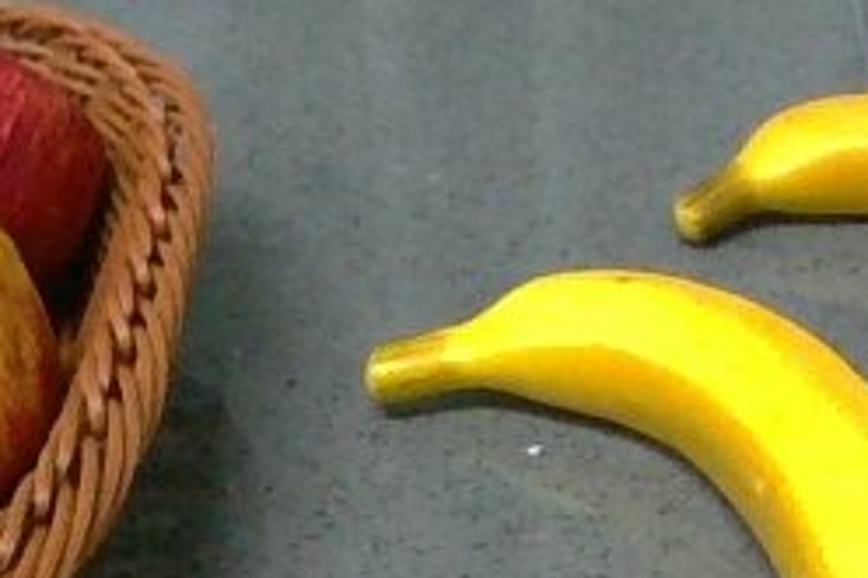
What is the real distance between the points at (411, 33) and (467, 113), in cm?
8.5
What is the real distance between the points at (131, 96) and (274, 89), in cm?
14.8
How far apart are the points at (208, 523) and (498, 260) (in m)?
0.137
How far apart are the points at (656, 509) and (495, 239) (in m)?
0.131
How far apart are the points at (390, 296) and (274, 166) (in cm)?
9.6
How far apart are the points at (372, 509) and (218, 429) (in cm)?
5.5
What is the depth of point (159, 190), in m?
0.330
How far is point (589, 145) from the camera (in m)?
0.489
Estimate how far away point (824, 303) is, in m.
0.404
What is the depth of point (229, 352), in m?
0.391
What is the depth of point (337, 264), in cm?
42.4
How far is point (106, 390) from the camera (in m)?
0.264
